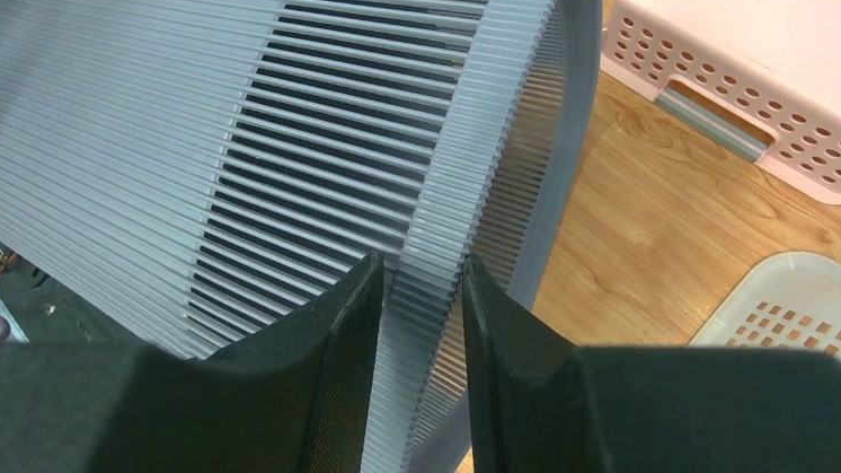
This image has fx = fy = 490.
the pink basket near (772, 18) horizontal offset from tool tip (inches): 7.8 right
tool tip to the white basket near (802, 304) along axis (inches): 2.2
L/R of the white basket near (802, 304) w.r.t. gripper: right
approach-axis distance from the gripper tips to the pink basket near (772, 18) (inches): 7.0
